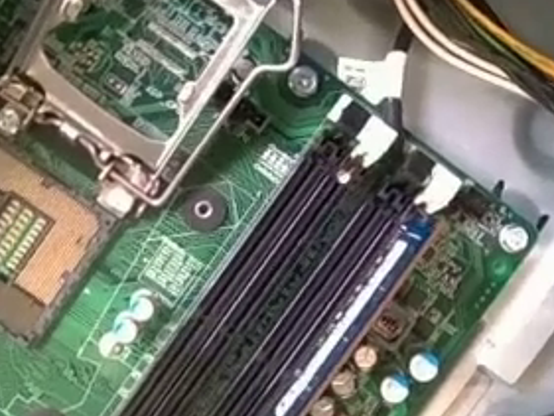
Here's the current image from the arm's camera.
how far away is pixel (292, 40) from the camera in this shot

The z-distance from the camera to pixel (292, 40) is 18.5 centimetres.

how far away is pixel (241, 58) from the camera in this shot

The z-distance from the camera to pixel (241, 58) is 19.6 centimetres.

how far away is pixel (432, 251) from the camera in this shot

The z-distance from the camera to pixel (432, 251) is 21.4 centimetres.

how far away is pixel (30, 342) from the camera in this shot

The z-distance from the camera to pixel (30, 342) is 20.7 centimetres.

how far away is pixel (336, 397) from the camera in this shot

The z-distance from the camera to pixel (336, 397) is 20.9 centimetres.

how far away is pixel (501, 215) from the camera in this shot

The z-distance from the camera to pixel (501, 215) is 21.5 centimetres.

